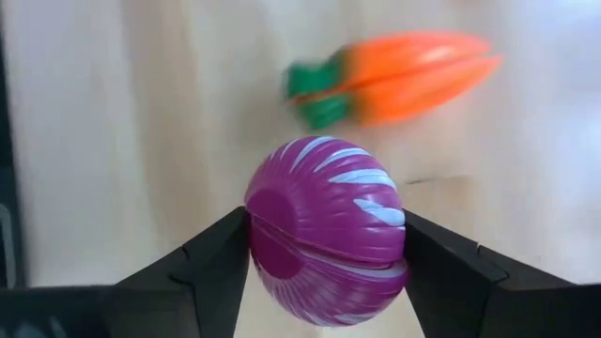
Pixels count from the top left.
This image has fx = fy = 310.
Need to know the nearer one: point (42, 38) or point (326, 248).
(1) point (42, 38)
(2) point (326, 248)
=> (2) point (326, 248)
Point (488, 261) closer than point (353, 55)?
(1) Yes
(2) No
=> (1) Yes
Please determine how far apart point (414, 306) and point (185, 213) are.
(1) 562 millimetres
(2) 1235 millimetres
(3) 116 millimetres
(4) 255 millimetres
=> (3) 116 millimetres
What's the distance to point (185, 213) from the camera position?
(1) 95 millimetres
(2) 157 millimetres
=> (2) 157 millimetres
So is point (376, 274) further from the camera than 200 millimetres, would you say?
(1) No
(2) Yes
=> (1) No
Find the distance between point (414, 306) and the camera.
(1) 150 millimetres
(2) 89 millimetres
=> (2) 89 millimetres
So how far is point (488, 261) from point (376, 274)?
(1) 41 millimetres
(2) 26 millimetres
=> (2) 26 millimetres
